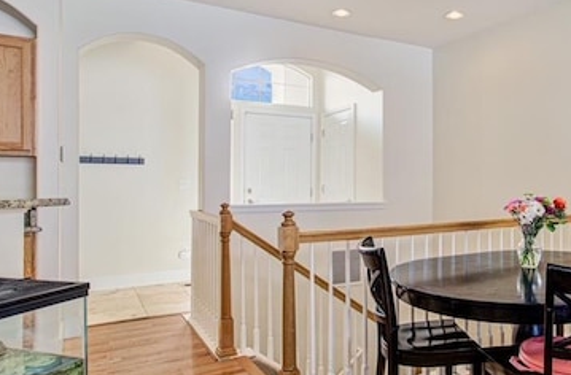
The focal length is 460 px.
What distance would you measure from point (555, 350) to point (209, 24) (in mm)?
4093

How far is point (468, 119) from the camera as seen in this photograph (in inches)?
199

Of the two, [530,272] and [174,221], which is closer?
[530,272]

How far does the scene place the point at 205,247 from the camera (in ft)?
13.8

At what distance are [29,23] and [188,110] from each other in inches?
109

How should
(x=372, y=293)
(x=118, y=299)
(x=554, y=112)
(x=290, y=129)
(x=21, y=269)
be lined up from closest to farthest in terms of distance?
(x=21, y=269)
(x=372, y=293)
(x=554, y=112)
(x=118, y=299)
(x=290, y=129)

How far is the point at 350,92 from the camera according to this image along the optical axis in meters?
6.21

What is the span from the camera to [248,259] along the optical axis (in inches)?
181

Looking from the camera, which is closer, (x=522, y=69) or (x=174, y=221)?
(x=522, y=69)

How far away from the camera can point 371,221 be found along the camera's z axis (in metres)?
5.40

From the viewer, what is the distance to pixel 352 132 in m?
6.15

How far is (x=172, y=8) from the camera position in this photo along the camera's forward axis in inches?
177

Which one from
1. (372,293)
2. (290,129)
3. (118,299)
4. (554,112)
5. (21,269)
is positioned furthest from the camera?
(290,129)

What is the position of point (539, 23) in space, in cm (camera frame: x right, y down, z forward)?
(246, -160, 413)

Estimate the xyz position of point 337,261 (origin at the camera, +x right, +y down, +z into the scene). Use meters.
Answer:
(0.63, 0.86, 5.36)

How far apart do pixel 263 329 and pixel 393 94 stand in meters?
3.08

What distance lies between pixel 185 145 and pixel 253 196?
1086 millimetres

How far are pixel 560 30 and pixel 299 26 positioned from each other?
262cm

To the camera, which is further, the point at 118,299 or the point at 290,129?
the point at 290,129

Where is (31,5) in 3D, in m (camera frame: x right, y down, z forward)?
(-1.73, -1.27, 3.63)

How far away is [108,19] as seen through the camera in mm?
4294

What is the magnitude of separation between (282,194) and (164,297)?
2.04m

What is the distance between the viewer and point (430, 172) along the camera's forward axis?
18.6 ft
